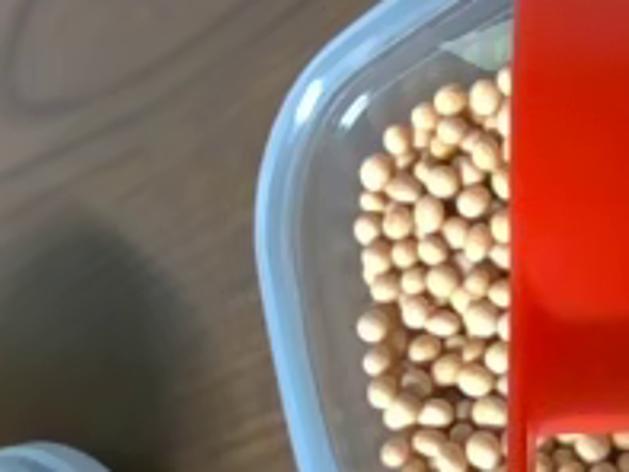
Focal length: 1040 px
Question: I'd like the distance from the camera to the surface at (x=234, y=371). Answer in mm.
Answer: About 330 mm from the camera.

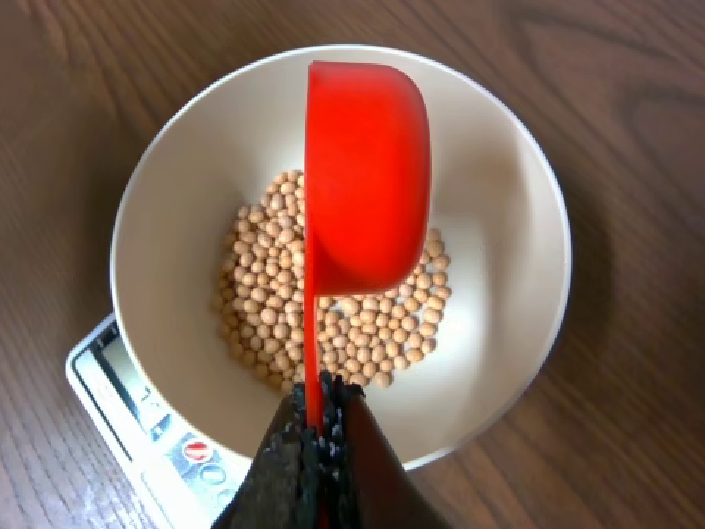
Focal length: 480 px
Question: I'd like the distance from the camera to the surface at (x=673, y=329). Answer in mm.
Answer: About 261 mm from the camera.

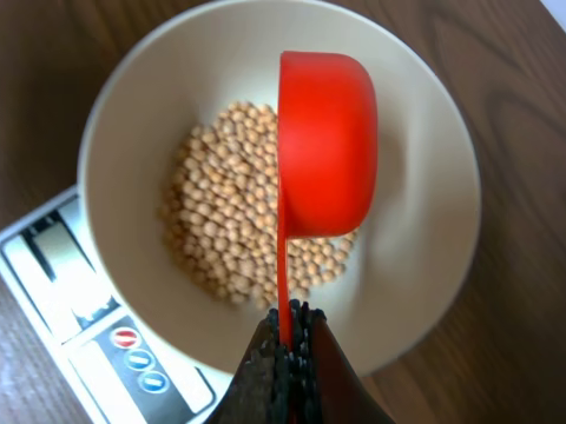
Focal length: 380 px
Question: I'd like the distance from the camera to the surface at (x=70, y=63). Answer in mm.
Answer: About 248 mm from the camera.

